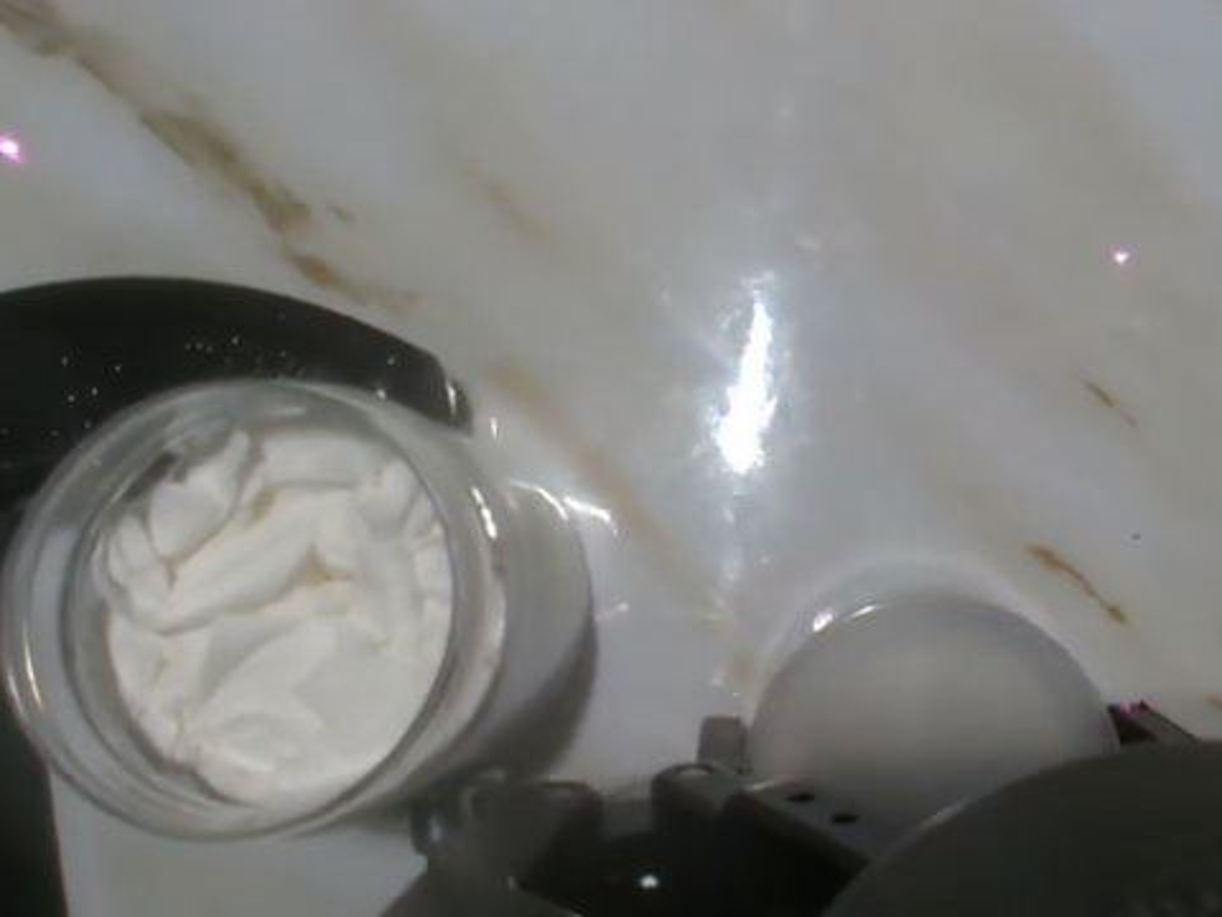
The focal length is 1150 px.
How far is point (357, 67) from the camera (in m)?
0.238
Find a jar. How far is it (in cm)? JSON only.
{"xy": [518, 635], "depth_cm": 17.6}
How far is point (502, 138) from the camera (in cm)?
23.6
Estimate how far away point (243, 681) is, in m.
0.171
